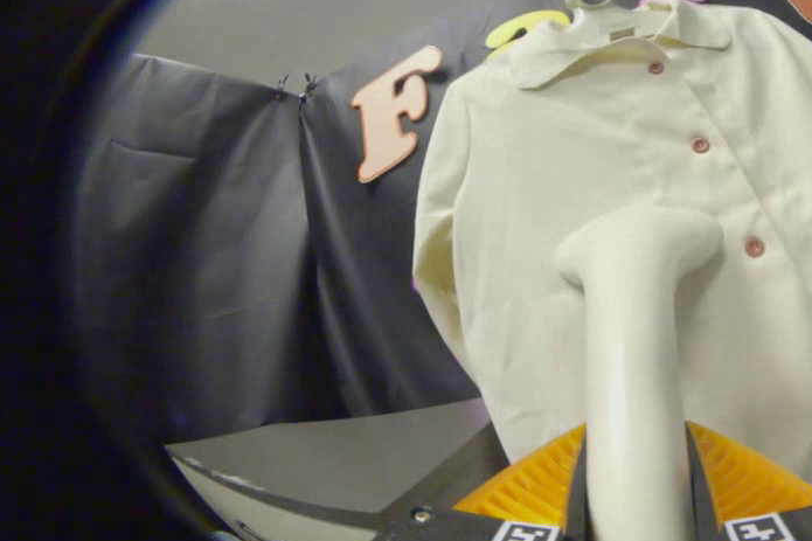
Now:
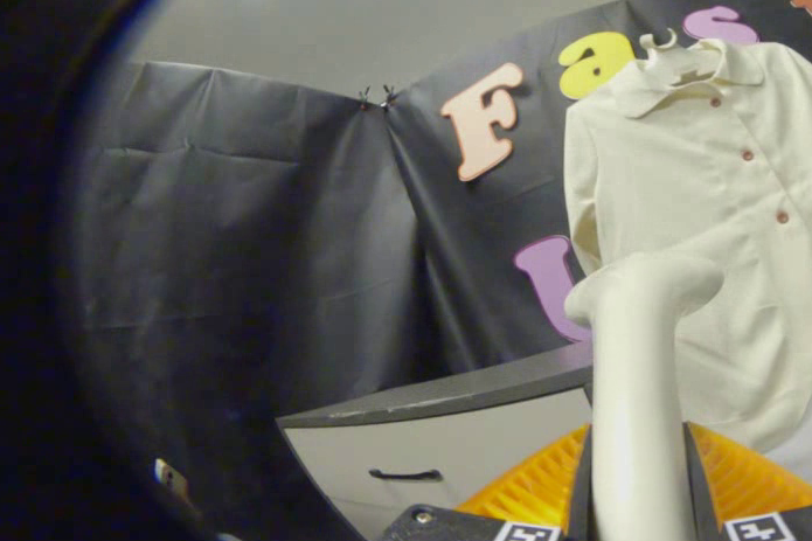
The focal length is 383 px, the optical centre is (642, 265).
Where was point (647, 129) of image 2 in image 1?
[549, 104]
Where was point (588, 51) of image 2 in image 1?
[520, 31]
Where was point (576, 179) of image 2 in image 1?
[435, 180]
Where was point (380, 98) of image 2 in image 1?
[298, 88]
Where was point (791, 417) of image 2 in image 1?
hidden
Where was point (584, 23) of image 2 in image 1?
[524, 3]
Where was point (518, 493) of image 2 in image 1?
on the gripper
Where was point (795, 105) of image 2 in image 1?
[774, 79]
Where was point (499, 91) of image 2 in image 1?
[413, 77]
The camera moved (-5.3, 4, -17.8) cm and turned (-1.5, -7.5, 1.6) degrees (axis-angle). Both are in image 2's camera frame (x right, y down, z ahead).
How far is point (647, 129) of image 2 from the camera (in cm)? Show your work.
Match in image 1: (549, 104)
Lens distortion: too large to triangulate
Depth ≈ 48.1 cm
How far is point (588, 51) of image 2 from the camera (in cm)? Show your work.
Match in image 1: (520, 31)
Lens distortion: too large to triangulate
Depth ≈ 90.0 cm
